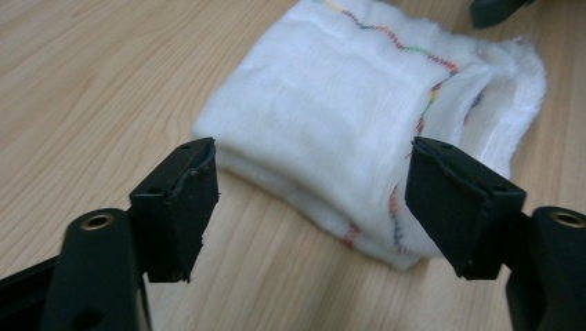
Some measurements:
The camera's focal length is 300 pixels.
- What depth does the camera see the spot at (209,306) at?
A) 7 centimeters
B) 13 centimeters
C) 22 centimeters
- B
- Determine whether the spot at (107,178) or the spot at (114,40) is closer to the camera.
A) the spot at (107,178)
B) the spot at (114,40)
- A
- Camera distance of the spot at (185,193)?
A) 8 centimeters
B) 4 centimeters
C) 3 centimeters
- A
